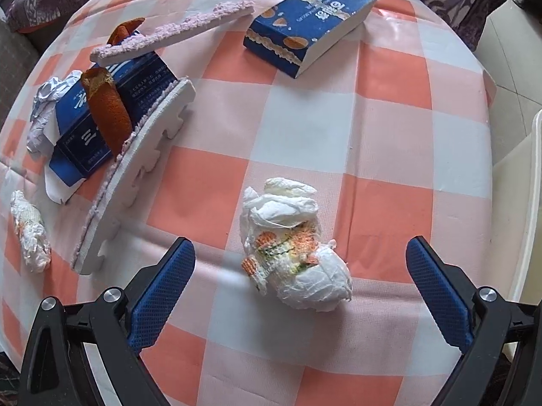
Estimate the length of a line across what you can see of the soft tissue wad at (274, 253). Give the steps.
Physical size ≈ 3.7 cm
Edges: (242, 267), (319, 236)
Size in the image = sqrt((319 - 242)^2 + (267 - 236)^2) = 83 px
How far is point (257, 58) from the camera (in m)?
0.18
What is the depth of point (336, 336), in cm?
11.6
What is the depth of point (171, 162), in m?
0.16
